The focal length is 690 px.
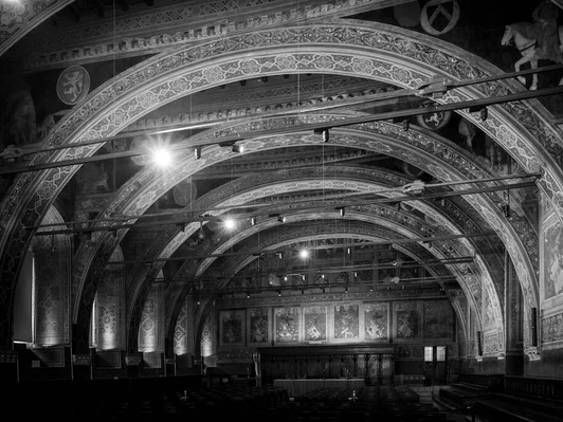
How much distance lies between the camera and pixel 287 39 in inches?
539

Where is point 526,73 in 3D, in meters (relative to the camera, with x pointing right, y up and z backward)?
(3.25, 1.82, -9.13)

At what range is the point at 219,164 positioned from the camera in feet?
80.6

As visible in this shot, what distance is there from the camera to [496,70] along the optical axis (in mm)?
12118

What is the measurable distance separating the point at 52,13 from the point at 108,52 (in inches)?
87.6

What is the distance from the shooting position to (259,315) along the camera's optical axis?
40821 millimetres

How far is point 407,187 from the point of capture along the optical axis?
54.8 feet

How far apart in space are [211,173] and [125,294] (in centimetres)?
611

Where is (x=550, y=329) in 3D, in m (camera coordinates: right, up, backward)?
(5.88, -2.59, -15.03)

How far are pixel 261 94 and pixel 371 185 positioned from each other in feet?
21.6

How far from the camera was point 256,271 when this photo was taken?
39.0 m

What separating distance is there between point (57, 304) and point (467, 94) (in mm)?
14210

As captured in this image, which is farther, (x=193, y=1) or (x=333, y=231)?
(x=333, y=231)

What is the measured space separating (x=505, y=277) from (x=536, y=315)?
5.36 m

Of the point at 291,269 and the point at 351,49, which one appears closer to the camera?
the point at 351,49

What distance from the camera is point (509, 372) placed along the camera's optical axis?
20.0 m

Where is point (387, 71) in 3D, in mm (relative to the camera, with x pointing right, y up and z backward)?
(2097, 2753, -13597)

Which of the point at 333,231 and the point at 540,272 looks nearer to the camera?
the point at 540,272

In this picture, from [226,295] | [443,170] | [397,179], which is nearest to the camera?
[443,170]

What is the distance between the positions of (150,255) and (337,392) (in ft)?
33.1

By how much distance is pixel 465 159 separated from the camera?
17.9m

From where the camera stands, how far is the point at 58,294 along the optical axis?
70.0 ft

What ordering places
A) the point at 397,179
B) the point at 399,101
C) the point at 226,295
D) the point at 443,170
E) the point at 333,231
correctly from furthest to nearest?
1. the point at 226,295
2. the point at 333,231
3. the point at 397,179
4. the point at 443,170
5. the point at 399,101
